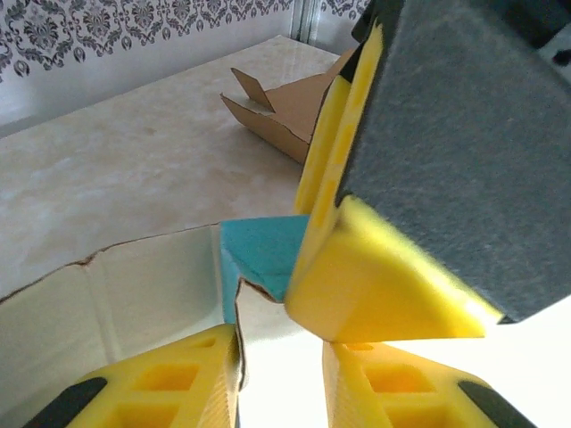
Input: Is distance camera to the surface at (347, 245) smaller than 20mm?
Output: no
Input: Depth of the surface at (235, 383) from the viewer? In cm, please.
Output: 8cm
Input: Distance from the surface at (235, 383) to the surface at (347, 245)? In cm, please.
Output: 5cm
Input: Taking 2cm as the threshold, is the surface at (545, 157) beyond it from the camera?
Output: yes
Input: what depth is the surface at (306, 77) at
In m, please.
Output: 0.50m
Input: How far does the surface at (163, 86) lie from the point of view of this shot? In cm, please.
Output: 43cm
